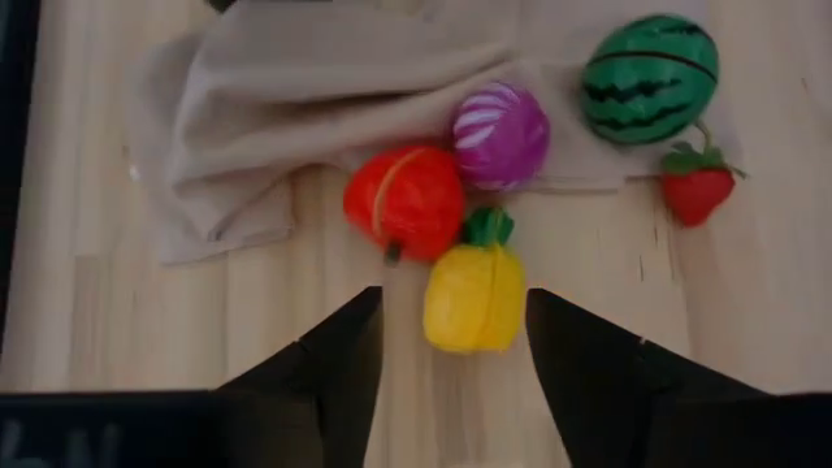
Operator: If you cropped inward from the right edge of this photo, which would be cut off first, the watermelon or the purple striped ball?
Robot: The watermelon.
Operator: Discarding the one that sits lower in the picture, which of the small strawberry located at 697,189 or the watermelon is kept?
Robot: The watermelon.
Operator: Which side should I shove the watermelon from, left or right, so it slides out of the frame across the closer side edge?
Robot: Left.
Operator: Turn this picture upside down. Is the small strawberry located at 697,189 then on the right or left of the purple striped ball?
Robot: Left.
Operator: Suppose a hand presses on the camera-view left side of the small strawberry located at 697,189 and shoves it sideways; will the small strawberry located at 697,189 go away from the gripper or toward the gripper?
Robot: Away from the gripper.
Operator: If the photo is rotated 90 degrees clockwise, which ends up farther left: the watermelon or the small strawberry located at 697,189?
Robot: The small strawberry.
